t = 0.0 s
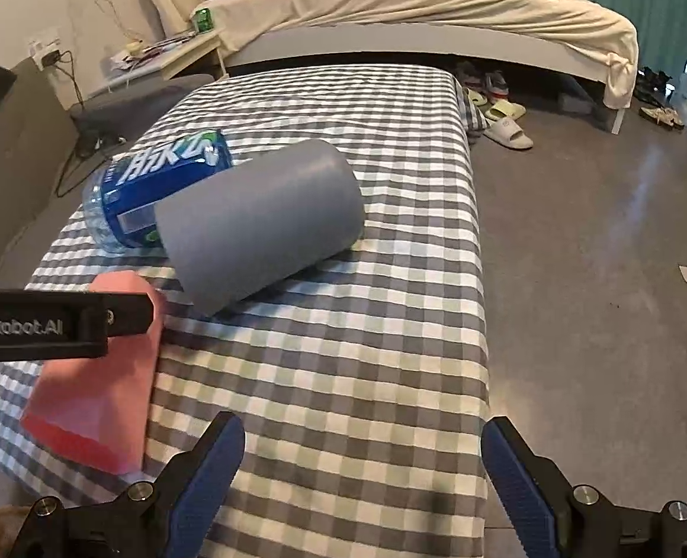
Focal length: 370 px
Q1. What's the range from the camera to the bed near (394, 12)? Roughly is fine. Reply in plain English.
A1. The distance from the camera to the bed near (394, 12) is 46 inches.

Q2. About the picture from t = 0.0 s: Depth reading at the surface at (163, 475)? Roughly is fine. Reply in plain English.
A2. The surface at (163, 475) lies at roughly 3 inches from the camera.

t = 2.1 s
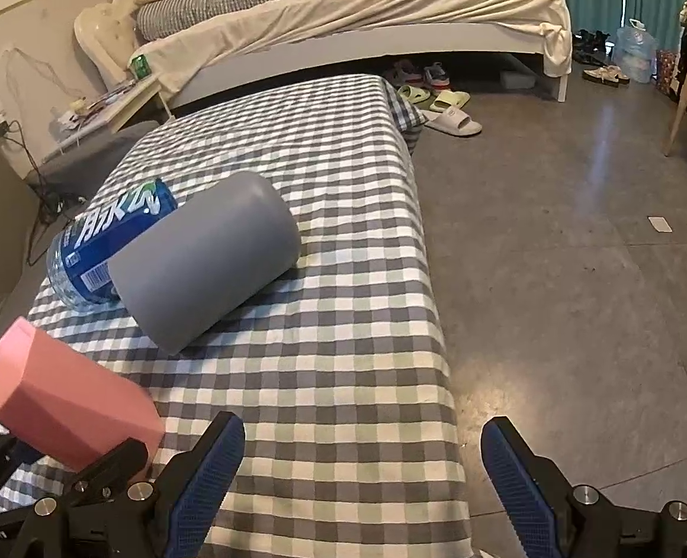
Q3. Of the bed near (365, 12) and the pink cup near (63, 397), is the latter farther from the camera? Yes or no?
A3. No.

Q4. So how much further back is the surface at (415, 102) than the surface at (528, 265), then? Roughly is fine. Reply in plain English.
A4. The surface at (415, 102) sits deeper in the scene than the surface at (528, 265), by 26 inches.

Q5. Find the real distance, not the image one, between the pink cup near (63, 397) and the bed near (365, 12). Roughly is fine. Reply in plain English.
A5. From the pink cup near (63, 397) to the bed near (365, 12) it is 62 inches.

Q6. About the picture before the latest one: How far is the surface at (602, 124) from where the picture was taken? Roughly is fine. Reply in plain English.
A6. The distance from the camera to the surface at (602, 124) is 53 inches.

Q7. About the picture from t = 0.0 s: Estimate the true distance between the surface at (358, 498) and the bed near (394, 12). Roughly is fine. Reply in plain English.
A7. The bed near (394, 12) lies at a distance from the surface at (358, 498) of about 63 inches.

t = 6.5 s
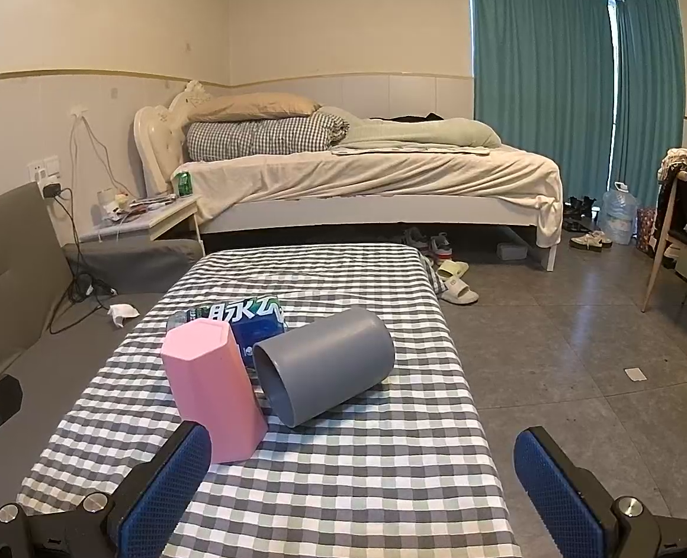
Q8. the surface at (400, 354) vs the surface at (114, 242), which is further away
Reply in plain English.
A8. Given the surface at (400, 354) and the surface at (114, 242), the farther one from the lens is the surface at (114, 242).

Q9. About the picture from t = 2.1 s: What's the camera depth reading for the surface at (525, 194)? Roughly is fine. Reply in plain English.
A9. The surface at (525, 194) lies at roughly 39 inches from the camera.

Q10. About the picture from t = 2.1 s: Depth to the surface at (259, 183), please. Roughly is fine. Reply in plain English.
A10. The camera sees the surface at (259, 183) at a depth of 8 inches.

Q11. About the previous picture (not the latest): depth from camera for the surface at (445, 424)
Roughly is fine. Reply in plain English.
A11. The distance between the lens and the surface at (445, 424) is 6 inches.

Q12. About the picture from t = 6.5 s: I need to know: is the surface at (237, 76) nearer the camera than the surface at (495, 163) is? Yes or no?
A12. No.

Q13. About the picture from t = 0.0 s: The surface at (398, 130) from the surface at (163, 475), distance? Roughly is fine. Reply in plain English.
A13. distance from the surface at (398, 130) to the surface at (163, 475) is roughly 13 inches

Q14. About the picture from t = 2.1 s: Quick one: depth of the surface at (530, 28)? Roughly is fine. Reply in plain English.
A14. The estimated depth of the surface at (530, 28) from the camera is 45 inches.

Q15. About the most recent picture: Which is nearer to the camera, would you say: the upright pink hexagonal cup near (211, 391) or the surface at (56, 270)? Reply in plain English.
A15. In the depth comparison of the upright pink hexagonal cup near (211, 391) and the surface at (56, 270), the closer one is the upright pink hexagonal cup near (211, 391).

